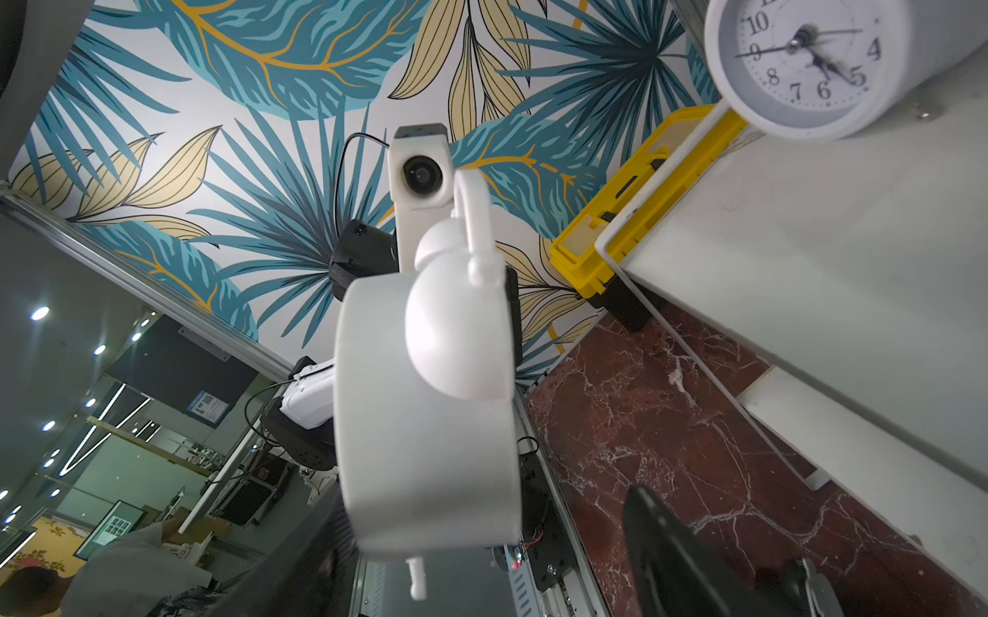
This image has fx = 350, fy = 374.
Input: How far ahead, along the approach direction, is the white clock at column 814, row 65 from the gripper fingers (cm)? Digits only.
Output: 11.0
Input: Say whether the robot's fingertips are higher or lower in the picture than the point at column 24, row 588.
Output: higher
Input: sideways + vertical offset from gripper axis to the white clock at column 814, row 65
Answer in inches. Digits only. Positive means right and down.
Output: +5.4, -4.2
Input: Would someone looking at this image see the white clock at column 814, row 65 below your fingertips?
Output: no
